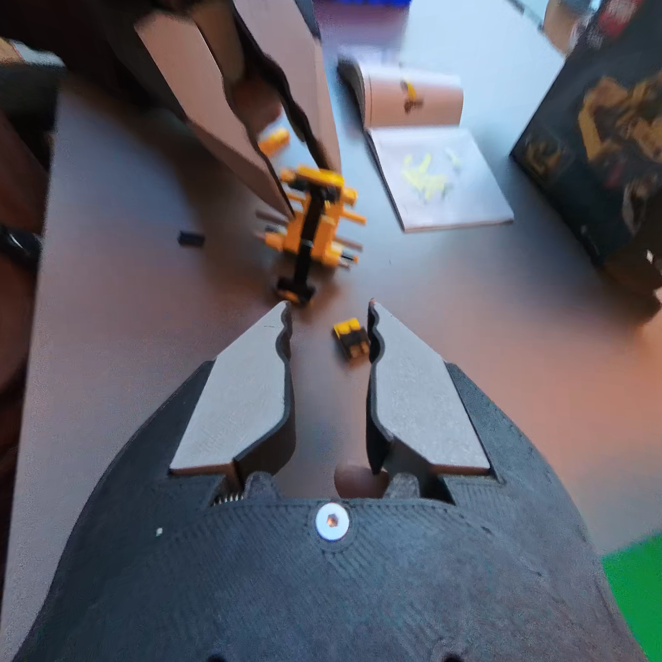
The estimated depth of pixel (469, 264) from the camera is 21.1 cm.
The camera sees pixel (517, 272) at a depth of 21.4 cm.
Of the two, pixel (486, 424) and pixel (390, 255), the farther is pixel (390, 255).
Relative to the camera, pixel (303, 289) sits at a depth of 17.2 cm.
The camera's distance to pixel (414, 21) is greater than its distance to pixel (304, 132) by 22.4 cm.
